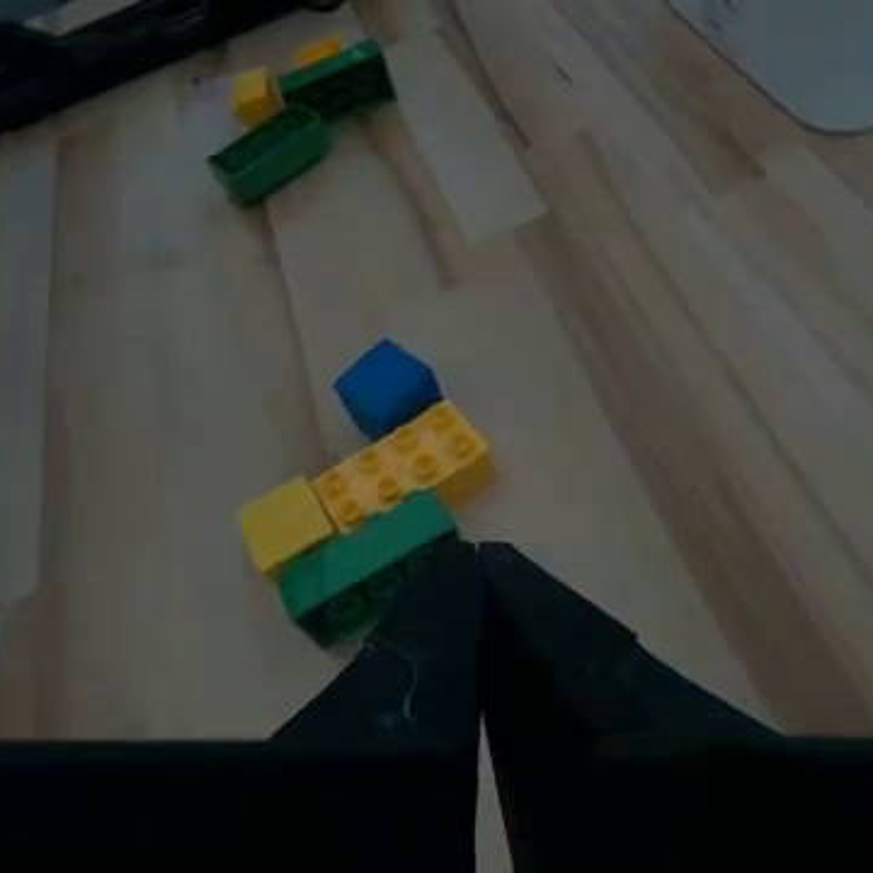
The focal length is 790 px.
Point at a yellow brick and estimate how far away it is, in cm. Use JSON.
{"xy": [432, 452], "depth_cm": 29.9}
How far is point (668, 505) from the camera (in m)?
0.28
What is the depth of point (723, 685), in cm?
24.5
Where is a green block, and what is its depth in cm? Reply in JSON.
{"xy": [340, 583], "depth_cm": 26.5}
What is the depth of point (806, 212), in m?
0.34
